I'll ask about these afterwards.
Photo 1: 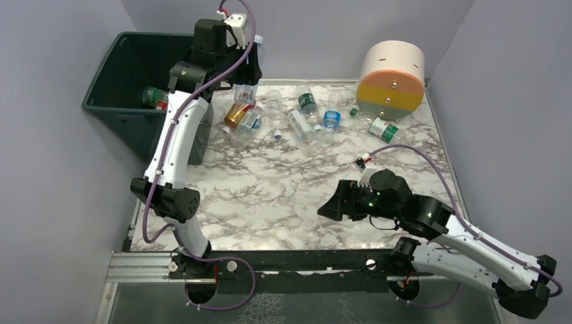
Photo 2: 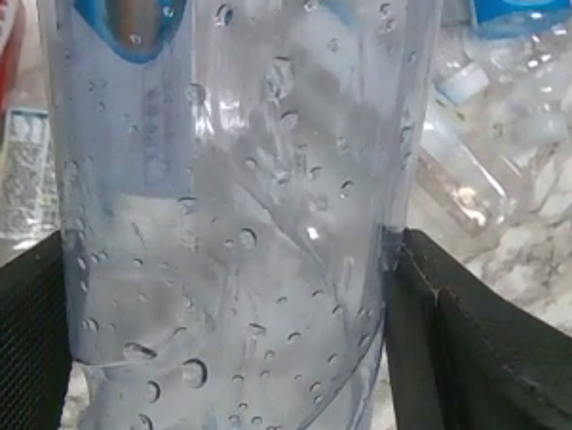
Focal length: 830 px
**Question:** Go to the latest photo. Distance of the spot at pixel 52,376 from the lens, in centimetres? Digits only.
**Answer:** 12.9

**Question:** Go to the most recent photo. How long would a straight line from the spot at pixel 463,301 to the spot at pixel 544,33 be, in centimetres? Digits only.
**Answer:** 50.5

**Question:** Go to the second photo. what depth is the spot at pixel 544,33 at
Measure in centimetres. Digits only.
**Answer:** 56.7

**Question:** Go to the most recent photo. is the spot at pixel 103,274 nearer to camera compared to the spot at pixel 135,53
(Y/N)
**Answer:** N

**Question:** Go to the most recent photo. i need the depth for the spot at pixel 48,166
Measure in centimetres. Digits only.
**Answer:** 43.9

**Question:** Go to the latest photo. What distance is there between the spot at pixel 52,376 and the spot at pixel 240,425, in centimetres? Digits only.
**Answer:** 3.0

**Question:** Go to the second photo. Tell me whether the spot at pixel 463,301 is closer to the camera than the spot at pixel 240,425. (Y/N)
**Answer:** Y

